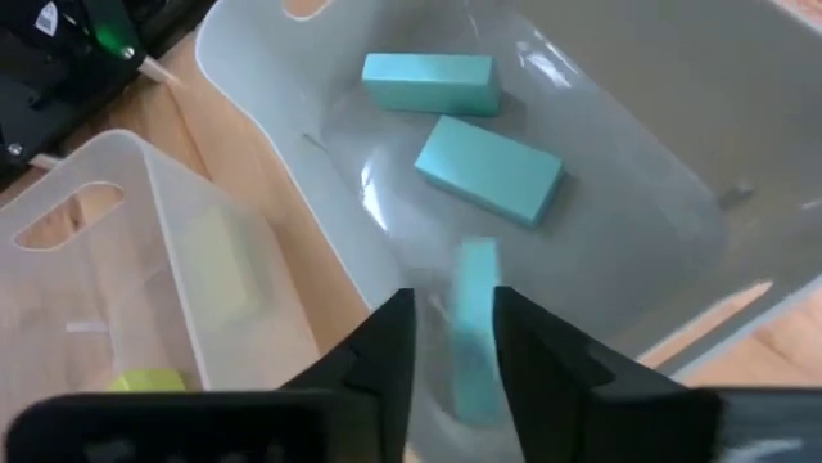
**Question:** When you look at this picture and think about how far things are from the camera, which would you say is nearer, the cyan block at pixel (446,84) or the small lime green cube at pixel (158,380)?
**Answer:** the cyan block

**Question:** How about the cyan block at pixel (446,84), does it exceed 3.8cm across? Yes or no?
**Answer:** no

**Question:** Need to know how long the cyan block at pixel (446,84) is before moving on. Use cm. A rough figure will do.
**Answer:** about 6cm

